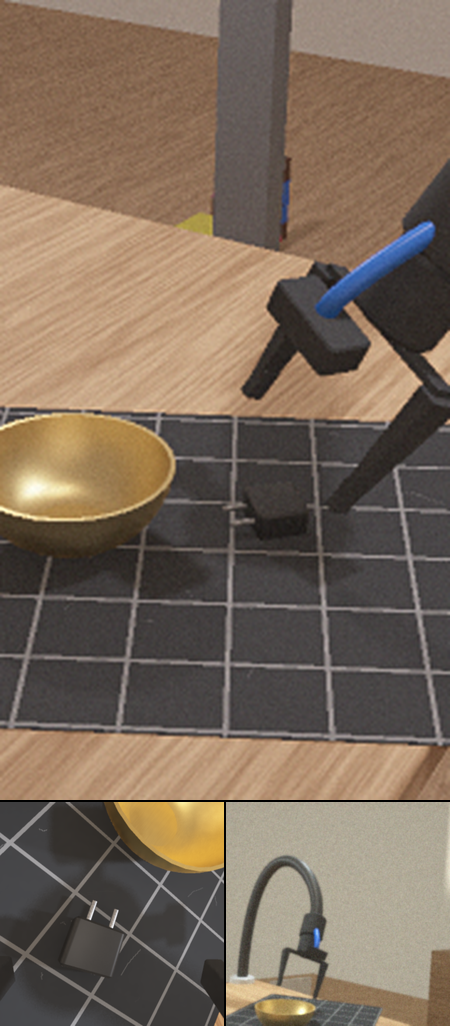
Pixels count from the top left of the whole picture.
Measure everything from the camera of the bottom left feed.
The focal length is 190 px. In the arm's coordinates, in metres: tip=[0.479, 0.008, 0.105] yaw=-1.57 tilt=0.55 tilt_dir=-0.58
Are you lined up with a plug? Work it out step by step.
Plug: pixel (92, 945)
Going straight down, the gripper lands at: (94, 962)
Offset right in the image ≈ -0.002 m
Offset up in the image ≈ 0.012 m
Image right, in the arm's axes = (cos(yaw), sin(yaw)) = (cos(-1.57), sin(-1.57)) = (0.001, -1.000)
Image up, in the arm's axes = (-sin(yaw), cos(yaw)) = (1.000, 0.001)
Move = offset right × image right + offset up × image up = -0.002 × (0.001, -1.000) + 0.012 × (1.000, 0.001) = (0.012, 0.002) m
Target = tip + move = (0.479, 0.008) + (0.012, 0.002) = (0.491, 0.010) m
Distance to move = √(0.012² + 0.002²) = 0.012 m
Lined up (within 0.02 m)? 0.012 < 0.02, so yes
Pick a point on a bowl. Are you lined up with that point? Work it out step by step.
Bowl: pixel (183, 832)
Going straight down, the gripper lands at: (94, 962)
Offset right in the image ≈ 0.095 m
Offset up in the image ≈ 0.129 m
Image right, in the arm's axes = (cos(yaw), sin(yaw)) = (cos(-1.57), sin(-1.57)) = (0.001, -1.000)
Image up, in the arm's axes = (-sin(yaw), cos(yaw)) = (1.000, 0.001)
Move = offset right × image right + offset up × image up = 0.095 × (0.001, -1.000) + 0.129 × (1.000, 0.001) = (0.129, -0.095) m
Target = tip + move = (0.479, 0.008) + (0.129, -0.095) = (0.608, -0.087) m
Distance to move = √(0.129² + (-0.095)²) = 0.160 m
Lined up (within 0.02 m)? 0.160 ≥ 0.02, so no
